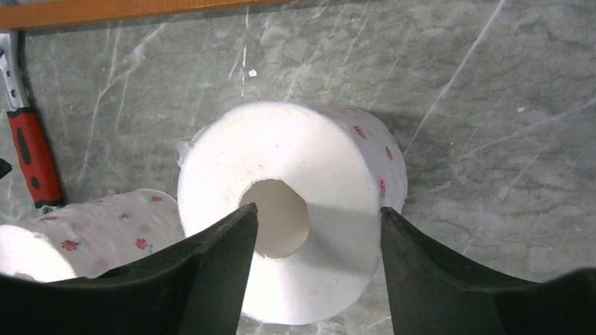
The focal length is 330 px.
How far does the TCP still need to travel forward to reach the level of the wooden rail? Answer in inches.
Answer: approximately 8 in
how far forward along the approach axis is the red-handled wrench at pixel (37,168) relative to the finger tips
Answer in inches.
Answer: approximately 6 in
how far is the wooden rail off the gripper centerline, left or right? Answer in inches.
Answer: left by 9 in
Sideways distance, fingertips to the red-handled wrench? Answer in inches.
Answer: left by 12 in
